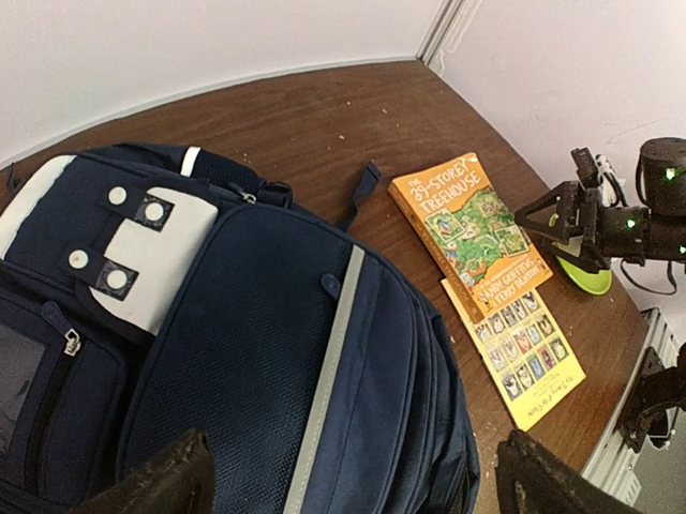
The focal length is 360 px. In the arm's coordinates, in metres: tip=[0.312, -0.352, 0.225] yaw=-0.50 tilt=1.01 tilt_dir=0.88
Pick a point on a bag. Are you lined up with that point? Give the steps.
Bag: at (268, 321)
Where the gripper would land if lowered straight down: (298, 460)
Offset right in the image: about -0.024 m
Offset up in the image: about 0.082 m
Image right, in the arm's axes = (cos(yaw), sin(yaw)) = (cos(-0.50), sin(-0.50)) = (0.878, -0.479)
Image up, in the arm's axes = (-sin(yaw), cos(yaw)) = (0.479, 0.878)
Move = offset right * image right + offset up * image up = -0.024 * (0.878, -0.479) + 0.082 * (0.479, 0.878) = (0.018, 0.083) m
Target = tip + move = (0.312, -0.352) + (0.018, 0.083) = (0.330, -0.269) m
Distance to move = sqrt(0.018^2 + 0.083^2) = 0.085 m
Lined up (within 0.02 m)? 0.085 >= 0.02, so no
